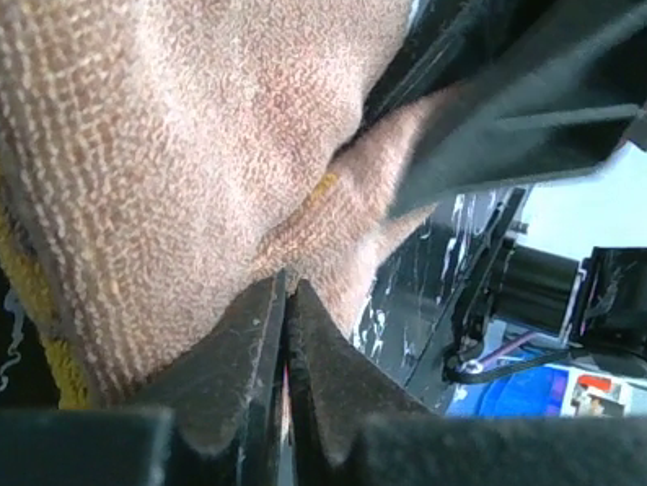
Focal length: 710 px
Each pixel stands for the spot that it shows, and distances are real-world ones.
- distance between point (615, 229) and point (191, 227): 79.5 cm
- point (370, 348) vs point (432, 220) farther: point (432, 220)
- camera range to point (641, 93): 18.5 cm
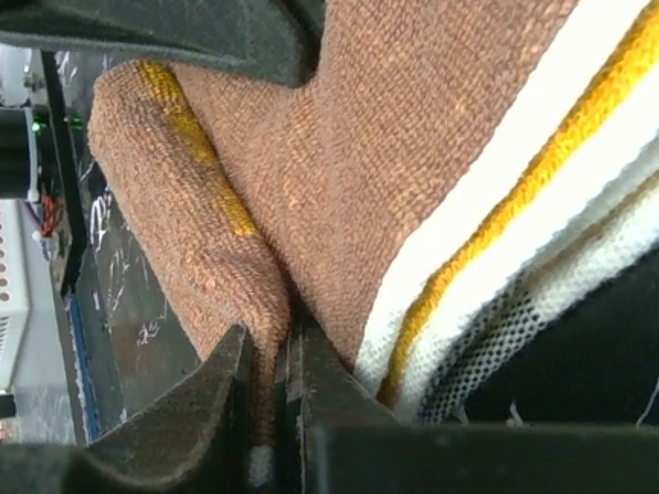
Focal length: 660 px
- distance between point (365, 349) and point (374, 93): 4.2 cm
- point (353, 417) vs point (154, 378) farther: point (154, 378)
- camera range to point (374, 93): 10.9 cm
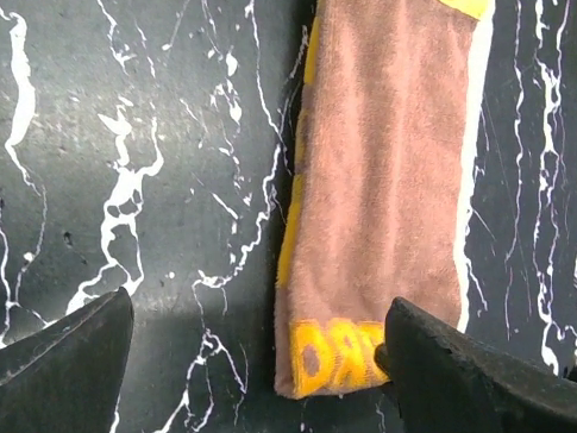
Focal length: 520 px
- distance between point (87, 283) and point (351, 299): 13.3 cm
- point (245, 193) vs point (514, 231) farther: point (514, 231)
- camera range to point (263, 188): 25.6 cm
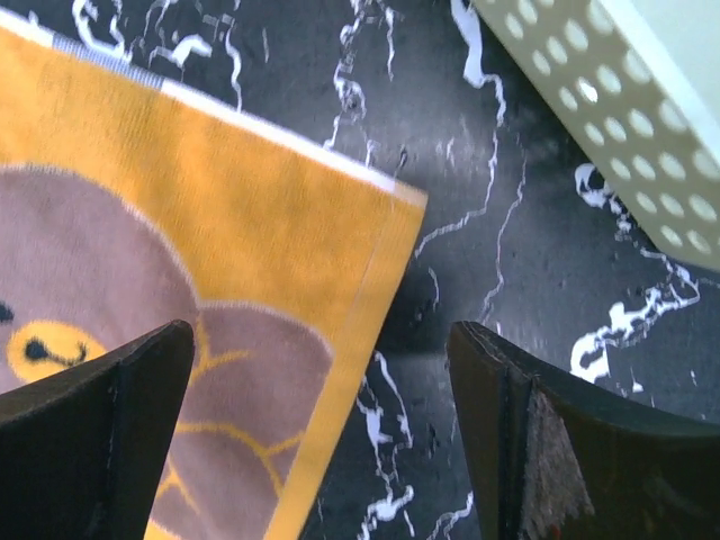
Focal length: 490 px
- distance between point (244, 231) and point (190, 242): 2.3 cm
- camera range to point (618, 336): 19.9 cm
